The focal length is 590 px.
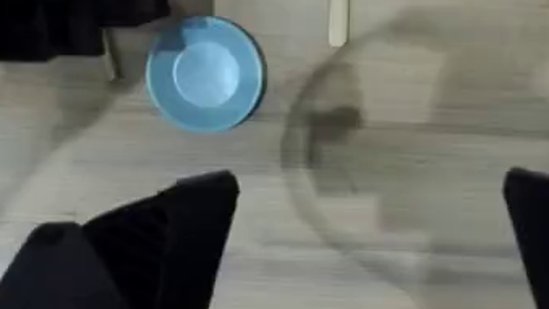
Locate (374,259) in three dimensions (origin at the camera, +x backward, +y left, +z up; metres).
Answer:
(-0.425, -0.073, -0.076)

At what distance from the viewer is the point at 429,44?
1.302 ft

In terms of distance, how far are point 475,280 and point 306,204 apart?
135 millimetres

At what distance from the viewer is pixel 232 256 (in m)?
0.439

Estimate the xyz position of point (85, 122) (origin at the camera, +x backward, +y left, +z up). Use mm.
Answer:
(-440, 131, 23)

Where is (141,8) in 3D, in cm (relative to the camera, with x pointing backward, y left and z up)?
(-33.3, 7.0, 7.9)

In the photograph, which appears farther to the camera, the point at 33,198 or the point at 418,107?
the point at 33,198

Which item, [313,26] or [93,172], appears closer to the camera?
[313,26]

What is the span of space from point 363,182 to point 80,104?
206 millimetres

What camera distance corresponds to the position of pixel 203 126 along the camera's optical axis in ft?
1.372

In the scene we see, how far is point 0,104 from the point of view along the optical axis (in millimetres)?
447

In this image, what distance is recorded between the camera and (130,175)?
0.441m

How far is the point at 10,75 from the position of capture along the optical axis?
0.443 meters

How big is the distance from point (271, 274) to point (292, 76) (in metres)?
0.144

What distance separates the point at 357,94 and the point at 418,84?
0.143ft

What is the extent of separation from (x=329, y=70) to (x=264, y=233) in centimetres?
12.6

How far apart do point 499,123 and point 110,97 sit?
0.894ft

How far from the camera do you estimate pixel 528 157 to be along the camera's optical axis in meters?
0.397

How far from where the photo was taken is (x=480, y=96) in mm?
397

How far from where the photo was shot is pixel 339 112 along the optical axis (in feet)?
1.355
